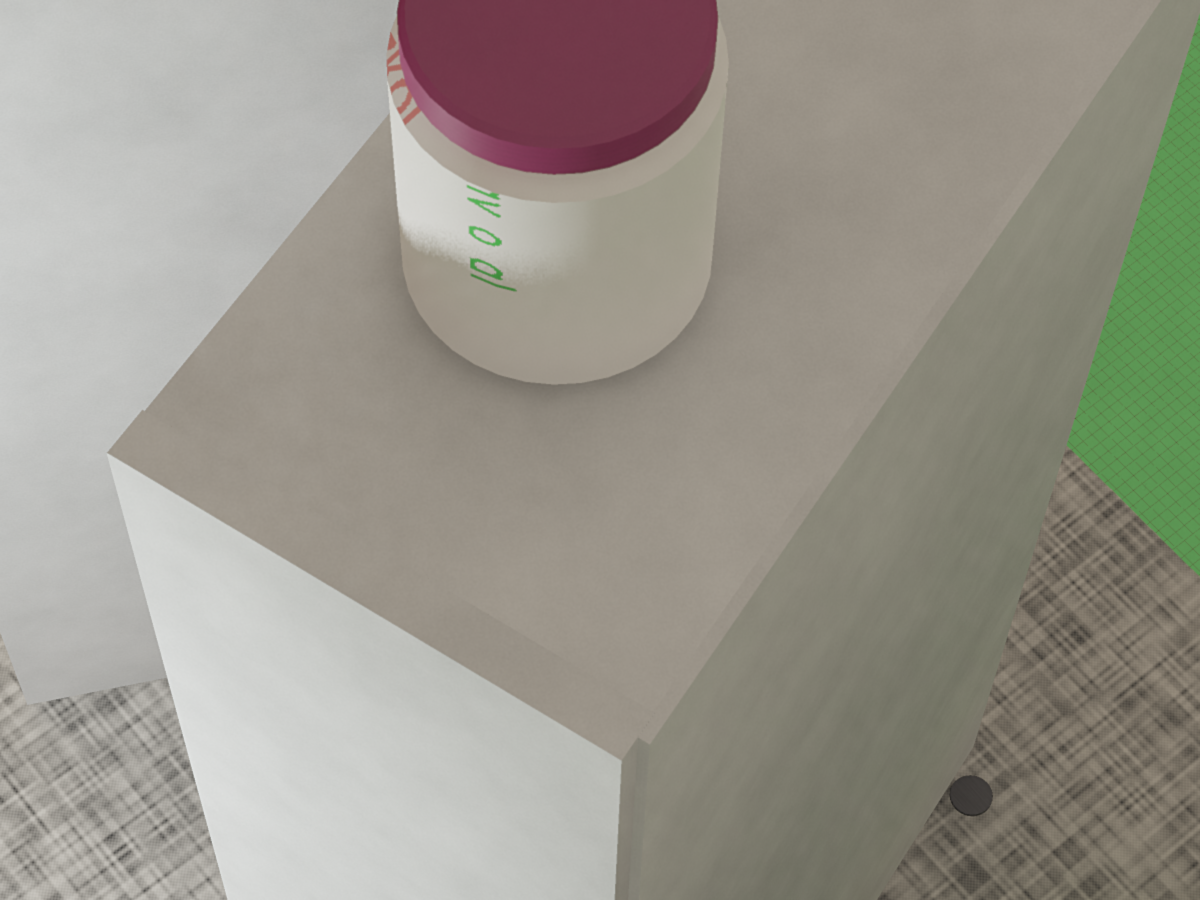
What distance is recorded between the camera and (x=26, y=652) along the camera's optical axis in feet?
4.629

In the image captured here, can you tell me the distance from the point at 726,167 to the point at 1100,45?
0.379 feet

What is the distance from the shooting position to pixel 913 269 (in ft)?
2.718

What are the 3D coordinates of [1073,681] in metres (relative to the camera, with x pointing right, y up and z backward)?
(0.230, -0.113, -1.476)

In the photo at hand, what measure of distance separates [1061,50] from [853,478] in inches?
5.61

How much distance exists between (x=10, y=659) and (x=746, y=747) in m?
0.613

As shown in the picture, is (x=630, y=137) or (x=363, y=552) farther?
(x=363, y=552)

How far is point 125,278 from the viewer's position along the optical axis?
1157mm

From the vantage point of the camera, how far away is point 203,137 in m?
1.088

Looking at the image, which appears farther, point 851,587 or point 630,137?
point 851,587

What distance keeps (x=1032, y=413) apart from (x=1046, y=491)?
0.151 m

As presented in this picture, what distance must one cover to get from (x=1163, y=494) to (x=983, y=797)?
820mm

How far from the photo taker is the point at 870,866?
1.328m

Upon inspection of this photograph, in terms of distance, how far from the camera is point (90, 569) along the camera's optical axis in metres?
1.354

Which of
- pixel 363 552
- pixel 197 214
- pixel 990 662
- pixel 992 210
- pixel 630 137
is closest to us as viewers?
pixel 630 137

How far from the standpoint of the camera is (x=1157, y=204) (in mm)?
2342

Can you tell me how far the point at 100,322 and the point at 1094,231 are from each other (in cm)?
40.6

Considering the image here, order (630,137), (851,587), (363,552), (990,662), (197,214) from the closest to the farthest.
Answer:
(630,137) → (363,552) → (851,587) → (197,214) → (990,662)

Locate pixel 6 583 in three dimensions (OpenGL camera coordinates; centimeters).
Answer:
(-26.3, -5.9, -134.8)

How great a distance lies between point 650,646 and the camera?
0.773m

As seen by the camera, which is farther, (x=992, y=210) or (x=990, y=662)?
(x=990, y=662)

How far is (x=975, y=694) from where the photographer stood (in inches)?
53.26

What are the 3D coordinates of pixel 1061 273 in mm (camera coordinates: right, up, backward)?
(147, 56, -964)
